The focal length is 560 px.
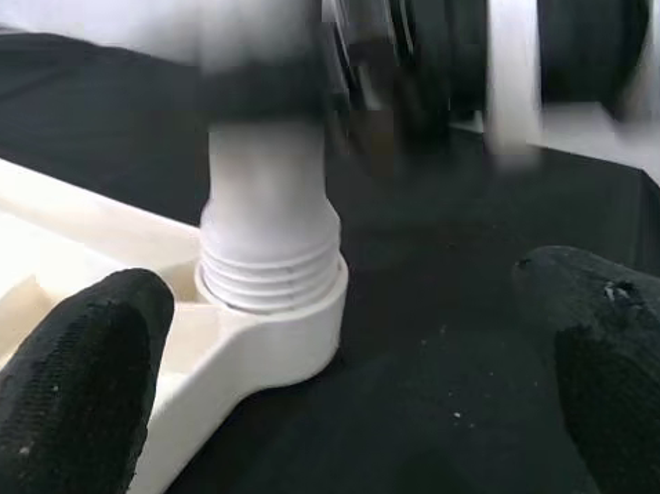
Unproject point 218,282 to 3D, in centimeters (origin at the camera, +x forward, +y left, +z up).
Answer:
(18.8, 3.7, -1.2)

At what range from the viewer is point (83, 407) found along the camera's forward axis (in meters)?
0.07

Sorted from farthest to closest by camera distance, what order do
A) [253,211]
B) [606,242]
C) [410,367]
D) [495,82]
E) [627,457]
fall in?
1. [606,242]
2. [410,367]
3. [253,211]
4. [495,82]
5. [627,457]

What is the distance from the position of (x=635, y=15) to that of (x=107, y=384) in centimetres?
12.4

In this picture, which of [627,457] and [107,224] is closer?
[627,457]

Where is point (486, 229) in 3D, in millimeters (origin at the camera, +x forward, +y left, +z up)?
(298, -82, 9)

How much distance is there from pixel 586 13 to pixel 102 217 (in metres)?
0.20

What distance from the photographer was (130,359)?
8.0cm

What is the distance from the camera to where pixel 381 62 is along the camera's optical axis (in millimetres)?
133

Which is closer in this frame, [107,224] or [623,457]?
[623,457]

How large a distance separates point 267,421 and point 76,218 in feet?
0.43

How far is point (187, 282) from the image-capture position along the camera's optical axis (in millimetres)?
213

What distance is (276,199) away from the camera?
6.69 inches

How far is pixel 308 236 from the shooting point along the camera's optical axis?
0.602 feet

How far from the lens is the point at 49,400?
6.4 cm

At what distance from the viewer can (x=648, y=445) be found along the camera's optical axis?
6.8 centimetres

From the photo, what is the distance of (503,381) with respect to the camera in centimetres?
21.9

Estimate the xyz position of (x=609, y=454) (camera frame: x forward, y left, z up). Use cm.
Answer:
(7.6, -3.7, -2.7)

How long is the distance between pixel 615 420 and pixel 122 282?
7.2cm

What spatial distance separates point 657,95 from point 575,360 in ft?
0.25

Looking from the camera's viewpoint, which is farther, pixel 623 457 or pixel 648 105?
pixel 648 105

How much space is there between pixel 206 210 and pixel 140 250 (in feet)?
0.20

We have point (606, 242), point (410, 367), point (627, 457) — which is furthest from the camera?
point (606, 242)
